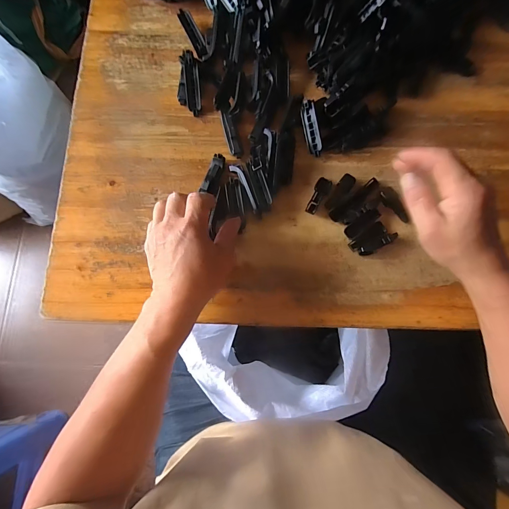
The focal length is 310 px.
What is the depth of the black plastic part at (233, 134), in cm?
40.3
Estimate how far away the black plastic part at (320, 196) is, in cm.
39.6
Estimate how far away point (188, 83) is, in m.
0.40
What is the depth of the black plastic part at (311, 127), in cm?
40.5
